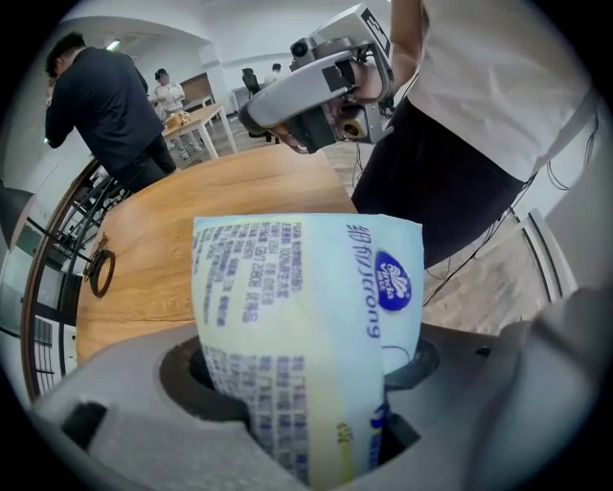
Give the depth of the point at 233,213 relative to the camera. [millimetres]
The point at 233,213 sits about 264 mm away.
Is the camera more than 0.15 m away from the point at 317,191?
Yes.
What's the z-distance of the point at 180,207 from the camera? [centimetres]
I'd say 27.6 cm.
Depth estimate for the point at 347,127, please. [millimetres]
133 mm or so.
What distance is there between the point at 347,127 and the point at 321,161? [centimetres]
Roughly 23.5 cm in a straight line.
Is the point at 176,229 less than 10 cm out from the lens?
No.
